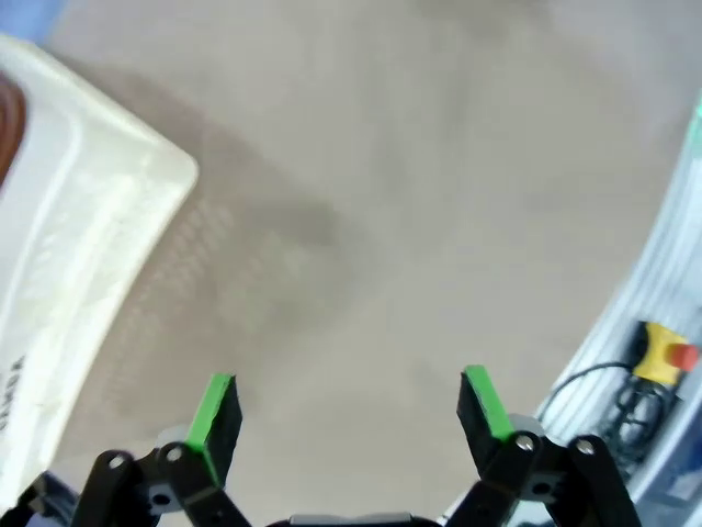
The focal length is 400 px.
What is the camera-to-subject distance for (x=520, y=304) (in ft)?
1.05

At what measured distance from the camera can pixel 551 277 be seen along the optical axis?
31.8cm

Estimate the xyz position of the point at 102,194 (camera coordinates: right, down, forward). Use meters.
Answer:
(-0.123, -0.037, 0.170)

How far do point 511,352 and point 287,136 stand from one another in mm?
260

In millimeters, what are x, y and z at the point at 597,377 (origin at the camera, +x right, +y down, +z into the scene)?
(362, 156, 488)

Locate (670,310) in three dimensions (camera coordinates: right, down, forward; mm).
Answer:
(518, 65, 489)

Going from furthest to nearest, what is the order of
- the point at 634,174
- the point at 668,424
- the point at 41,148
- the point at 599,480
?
the point at 668,424 → the point at 634,174 → the point at 41,148 → the point at 599,480

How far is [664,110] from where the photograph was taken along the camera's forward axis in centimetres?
30.2

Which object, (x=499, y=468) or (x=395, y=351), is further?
(x=395, y=351)

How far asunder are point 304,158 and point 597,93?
27.8 centimetres

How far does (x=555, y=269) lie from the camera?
0.32 metres

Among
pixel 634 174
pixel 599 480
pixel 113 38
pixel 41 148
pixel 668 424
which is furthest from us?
pixel 668 424

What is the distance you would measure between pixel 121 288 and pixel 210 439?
0.23 metres

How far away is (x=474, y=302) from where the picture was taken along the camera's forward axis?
316 millimetres

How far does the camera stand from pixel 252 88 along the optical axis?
0.28 meters

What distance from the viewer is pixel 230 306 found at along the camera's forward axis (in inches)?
11.89

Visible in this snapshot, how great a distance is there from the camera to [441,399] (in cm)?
32.7

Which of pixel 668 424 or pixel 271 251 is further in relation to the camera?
pixel 668 424

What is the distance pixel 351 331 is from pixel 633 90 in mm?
365

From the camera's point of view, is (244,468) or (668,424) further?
(668,424)

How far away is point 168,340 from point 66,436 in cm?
18.0

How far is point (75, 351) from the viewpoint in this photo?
0.26 metres

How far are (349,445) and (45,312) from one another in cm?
26.3
